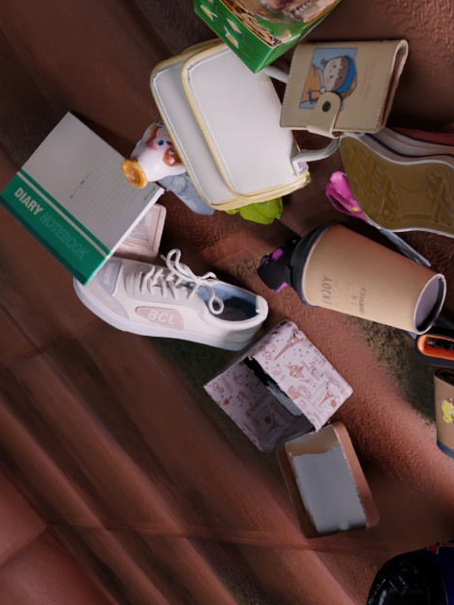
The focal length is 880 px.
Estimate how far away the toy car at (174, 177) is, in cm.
103.5
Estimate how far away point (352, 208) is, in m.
0.86
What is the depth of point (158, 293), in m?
1.03
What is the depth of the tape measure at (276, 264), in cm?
98.0
